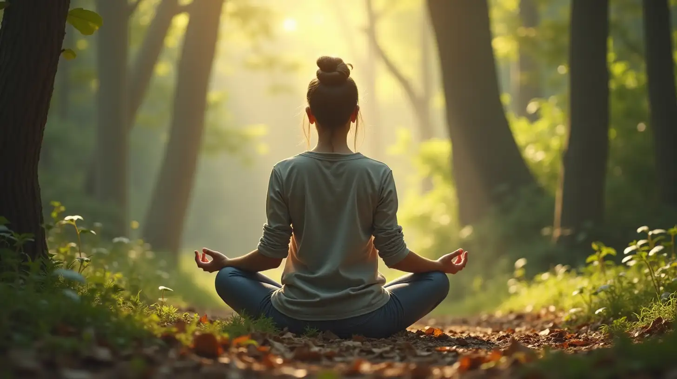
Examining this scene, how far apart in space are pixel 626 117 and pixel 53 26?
9292mm

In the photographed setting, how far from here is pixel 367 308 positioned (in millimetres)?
4203

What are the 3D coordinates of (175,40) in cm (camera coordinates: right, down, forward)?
(-563, -515, 2380)

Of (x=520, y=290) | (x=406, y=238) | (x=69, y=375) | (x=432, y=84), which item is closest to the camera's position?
(x=69, y=375)

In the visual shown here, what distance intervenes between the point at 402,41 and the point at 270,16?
16.8 meters

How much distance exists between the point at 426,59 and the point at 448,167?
1551cm

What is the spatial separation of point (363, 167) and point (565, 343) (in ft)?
6.05

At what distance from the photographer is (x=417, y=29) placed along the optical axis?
3347 centimetres

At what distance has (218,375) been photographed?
9.38 feet

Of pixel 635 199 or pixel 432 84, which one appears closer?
pixel 635 199

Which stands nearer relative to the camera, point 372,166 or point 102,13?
point 372,166

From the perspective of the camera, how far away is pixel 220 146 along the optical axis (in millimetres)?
23906

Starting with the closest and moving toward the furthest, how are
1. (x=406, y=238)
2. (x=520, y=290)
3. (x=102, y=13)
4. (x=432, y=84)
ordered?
1. (x=520, y=290)
2. (x=102, y=13)
3. (x=406, y=238)
4. (x=432, y=84)

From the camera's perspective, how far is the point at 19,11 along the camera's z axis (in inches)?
173

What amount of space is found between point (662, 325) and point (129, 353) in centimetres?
328

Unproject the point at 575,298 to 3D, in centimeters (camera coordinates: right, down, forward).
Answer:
(224, 103, 654)

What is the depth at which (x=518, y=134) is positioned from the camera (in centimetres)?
1387

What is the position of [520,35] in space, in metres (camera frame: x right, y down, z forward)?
(3.95, -3.35, 15.01)

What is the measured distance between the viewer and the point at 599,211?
891cm

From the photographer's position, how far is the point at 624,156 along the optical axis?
35.1ft

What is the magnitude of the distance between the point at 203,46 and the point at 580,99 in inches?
298

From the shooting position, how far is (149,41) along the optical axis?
1455 centimetres

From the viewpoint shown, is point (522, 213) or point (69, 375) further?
point (522, 213)
